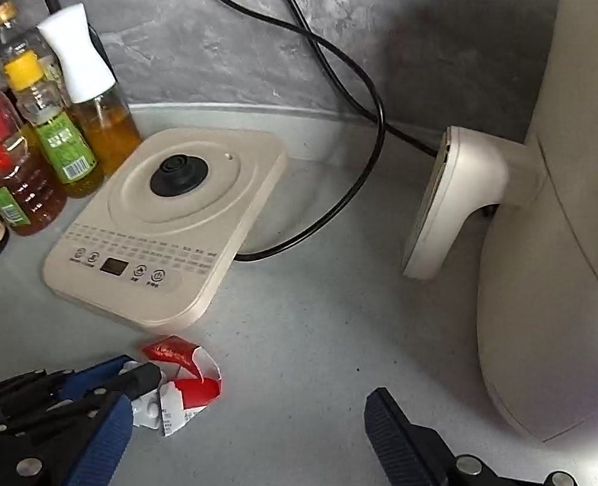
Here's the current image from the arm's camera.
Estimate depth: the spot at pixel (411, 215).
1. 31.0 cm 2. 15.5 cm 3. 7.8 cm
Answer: 1. 31.0 cm
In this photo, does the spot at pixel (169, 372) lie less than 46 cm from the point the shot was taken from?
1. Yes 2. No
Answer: 1. Yes
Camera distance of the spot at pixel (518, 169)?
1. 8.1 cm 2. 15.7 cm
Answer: 2. 15.7 cm
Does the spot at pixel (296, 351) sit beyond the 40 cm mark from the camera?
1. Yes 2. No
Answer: 2. No
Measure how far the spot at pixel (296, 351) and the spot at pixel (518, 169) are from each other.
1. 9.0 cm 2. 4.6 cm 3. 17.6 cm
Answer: 3. 17.6 cm
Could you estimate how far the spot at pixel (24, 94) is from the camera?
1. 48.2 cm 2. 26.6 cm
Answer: 2. 26.6 cm
